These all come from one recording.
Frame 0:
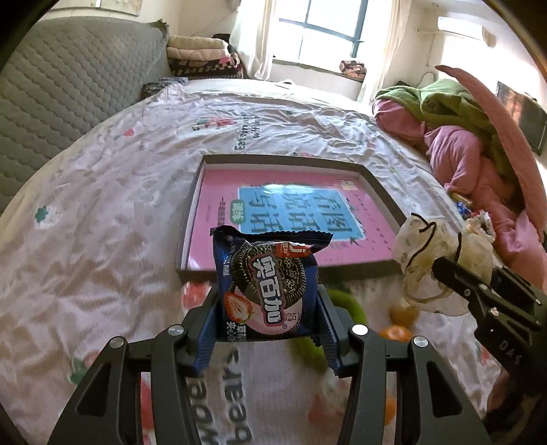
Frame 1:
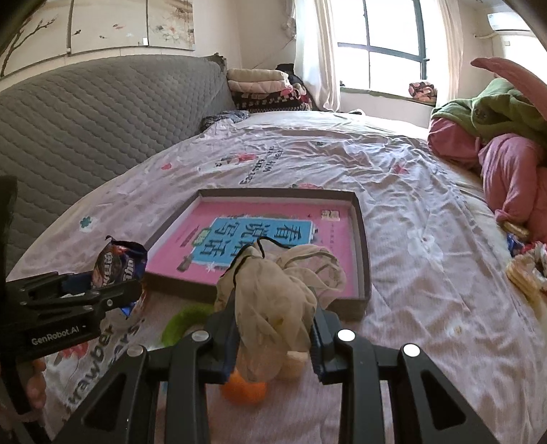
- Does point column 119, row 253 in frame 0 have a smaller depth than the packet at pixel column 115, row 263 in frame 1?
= No.
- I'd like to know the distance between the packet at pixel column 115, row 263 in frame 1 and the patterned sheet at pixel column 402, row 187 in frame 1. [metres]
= 0.517
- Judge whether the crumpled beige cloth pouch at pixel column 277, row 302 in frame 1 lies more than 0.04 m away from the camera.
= Yes.
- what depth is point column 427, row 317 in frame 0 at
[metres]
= 0.190
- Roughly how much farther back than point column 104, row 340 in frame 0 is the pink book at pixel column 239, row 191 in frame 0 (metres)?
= 0.182
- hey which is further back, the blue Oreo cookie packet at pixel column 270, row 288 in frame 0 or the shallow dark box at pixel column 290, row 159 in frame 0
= shallow dark box
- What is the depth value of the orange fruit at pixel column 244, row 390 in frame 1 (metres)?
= 0.128
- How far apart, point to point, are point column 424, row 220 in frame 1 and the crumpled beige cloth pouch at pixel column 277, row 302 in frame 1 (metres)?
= 0.367
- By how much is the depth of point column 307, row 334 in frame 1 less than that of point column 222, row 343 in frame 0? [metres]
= 0.080
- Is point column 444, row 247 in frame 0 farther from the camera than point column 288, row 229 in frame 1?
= No.
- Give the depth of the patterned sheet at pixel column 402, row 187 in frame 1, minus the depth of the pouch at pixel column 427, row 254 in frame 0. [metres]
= 0.288
